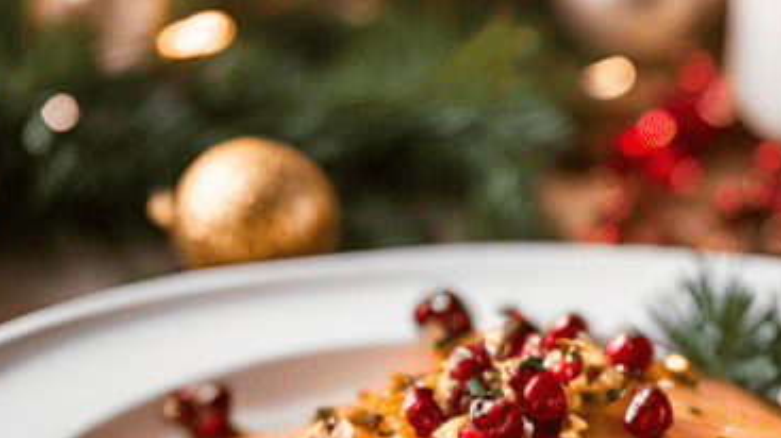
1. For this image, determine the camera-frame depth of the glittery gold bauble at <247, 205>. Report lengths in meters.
0.646 m
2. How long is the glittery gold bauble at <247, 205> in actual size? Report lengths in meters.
0.041 m
